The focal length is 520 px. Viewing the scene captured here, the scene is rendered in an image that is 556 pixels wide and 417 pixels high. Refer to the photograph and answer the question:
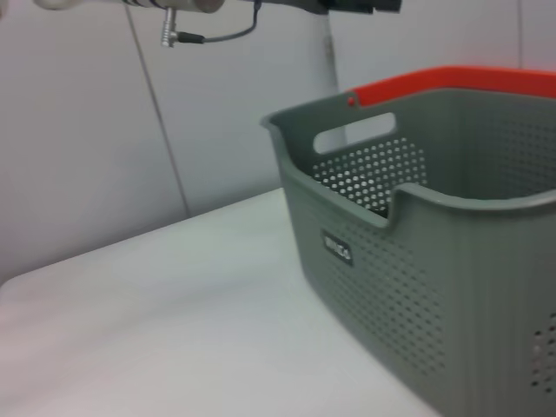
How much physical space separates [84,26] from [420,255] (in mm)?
596

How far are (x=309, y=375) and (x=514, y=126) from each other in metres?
0.335

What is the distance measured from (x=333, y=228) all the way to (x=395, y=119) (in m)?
0.250

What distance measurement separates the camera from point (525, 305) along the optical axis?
316mm

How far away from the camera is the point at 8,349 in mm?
603

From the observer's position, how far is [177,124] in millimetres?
825

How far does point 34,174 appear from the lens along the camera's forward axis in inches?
29.78

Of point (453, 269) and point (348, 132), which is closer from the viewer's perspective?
point (453, 269)

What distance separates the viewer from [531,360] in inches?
13.12

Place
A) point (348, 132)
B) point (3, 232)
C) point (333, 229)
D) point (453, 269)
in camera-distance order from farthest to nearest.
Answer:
1. point (348, 132)
2. point (3, 232)
3. point (333, 229)
4. point (453, 269)

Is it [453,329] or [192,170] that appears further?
[192,170]

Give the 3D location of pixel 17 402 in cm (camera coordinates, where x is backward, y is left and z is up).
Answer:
(-51.4, 25.7, -18.6)

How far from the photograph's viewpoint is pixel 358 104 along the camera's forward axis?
0.623 metres

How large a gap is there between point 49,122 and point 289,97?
0.377 metres

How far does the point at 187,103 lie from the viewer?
2.696 ft

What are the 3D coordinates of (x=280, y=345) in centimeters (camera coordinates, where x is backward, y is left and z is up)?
(-52.1, 0.3, -13.3)

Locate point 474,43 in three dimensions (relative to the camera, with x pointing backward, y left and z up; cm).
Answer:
(-60.3, -21.7, 18.9)

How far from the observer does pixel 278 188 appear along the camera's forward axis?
91.3 cm

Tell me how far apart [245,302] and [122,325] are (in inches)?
5.66

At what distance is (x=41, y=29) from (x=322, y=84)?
44.1 cm

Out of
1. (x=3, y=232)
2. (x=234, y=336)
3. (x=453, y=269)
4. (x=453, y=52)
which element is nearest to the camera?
(x=453, y=269)

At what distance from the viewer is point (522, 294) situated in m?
0.313
